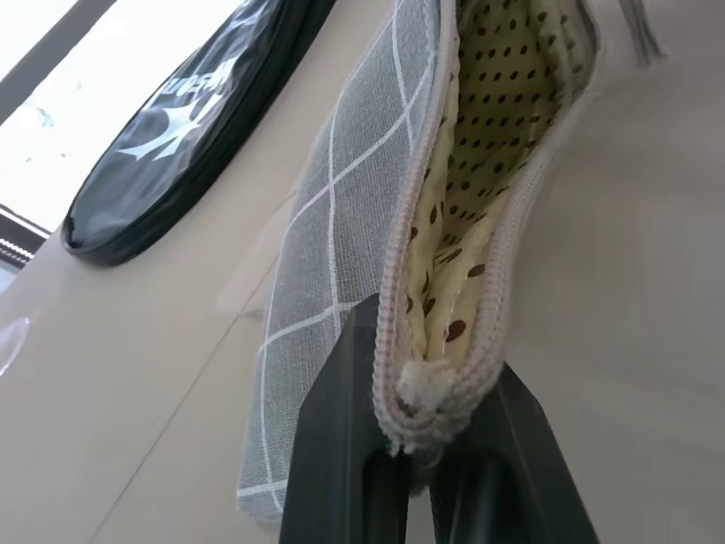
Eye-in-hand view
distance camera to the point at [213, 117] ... 340 mm
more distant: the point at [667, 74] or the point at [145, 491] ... The point at [145, 491]
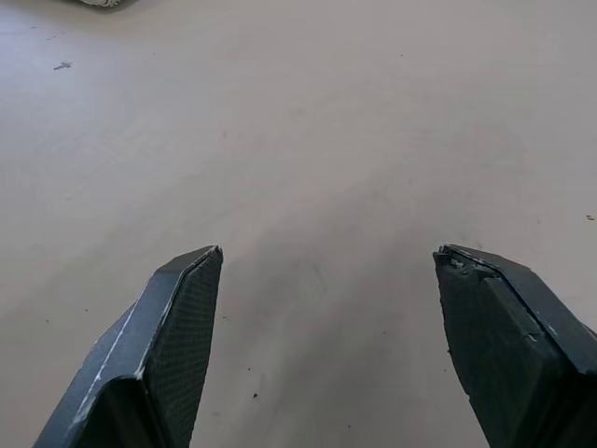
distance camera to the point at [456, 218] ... 128 mm
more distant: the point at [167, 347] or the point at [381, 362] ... The point at [381, 362]
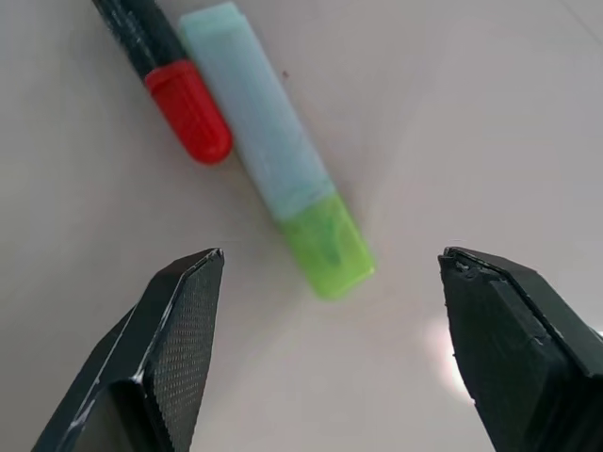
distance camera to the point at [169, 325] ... 64 mm
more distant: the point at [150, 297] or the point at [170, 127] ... The point at [170, 127]
